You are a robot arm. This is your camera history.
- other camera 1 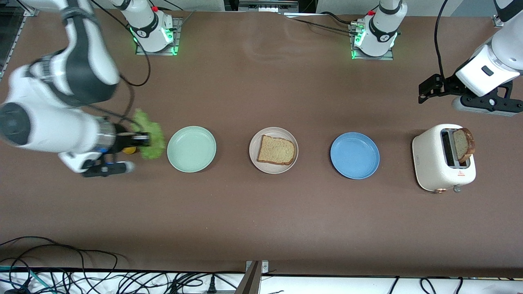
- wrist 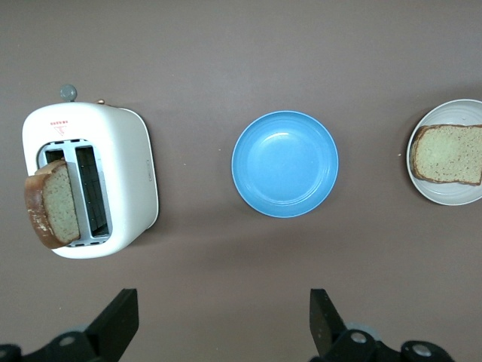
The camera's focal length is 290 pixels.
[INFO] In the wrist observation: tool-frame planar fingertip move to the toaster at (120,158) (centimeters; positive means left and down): (+16.3, -7.6)
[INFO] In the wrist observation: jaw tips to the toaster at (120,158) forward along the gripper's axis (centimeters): 25.3
